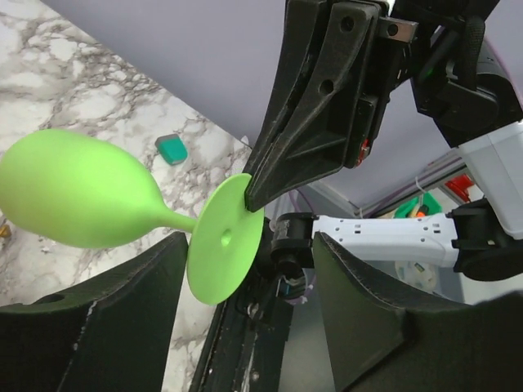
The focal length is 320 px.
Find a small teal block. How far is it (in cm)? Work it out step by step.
Pixel: (172, 147)
Edges: (165, 136), (178, 162)
Apparent span = sqrt((178 - 165)**2 + (162 - 136)**2) = 29 px
Actual span ~ 5.4 cm
Distance = focal length * actual span / apparent span = 320 * 5.4 / 29 = 59.6 cm
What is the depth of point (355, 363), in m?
0.081
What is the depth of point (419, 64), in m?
0.250
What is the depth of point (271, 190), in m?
0.194
